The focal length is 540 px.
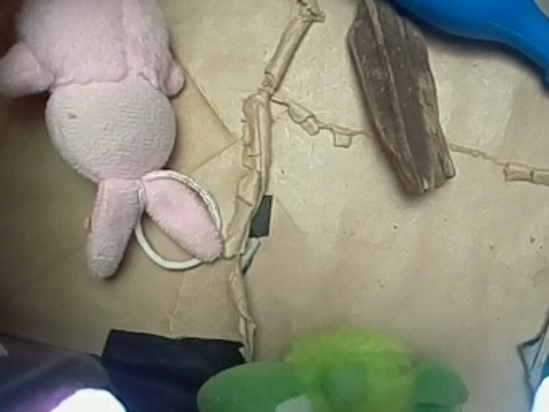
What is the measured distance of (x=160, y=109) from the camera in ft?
0.529

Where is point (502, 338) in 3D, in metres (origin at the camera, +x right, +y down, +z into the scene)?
(0.076, 0.045, 0.174)

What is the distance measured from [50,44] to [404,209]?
0.119 m

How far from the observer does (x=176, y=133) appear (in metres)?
0.181

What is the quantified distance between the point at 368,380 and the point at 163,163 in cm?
8.9

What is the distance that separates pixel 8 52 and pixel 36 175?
0.045 meters

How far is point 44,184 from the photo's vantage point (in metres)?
0.183

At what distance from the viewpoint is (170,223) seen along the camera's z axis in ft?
0.548

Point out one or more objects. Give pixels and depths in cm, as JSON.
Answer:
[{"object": "wood chip", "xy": [401, 92], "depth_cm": 16.0}]

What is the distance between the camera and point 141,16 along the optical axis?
0.513 ft

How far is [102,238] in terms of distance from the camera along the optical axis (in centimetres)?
15.9

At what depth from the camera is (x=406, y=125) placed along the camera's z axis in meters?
0.157

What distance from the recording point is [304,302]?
17.8 centimetres

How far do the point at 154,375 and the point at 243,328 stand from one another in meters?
0.034

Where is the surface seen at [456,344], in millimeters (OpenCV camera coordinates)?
(61, 47, 175)
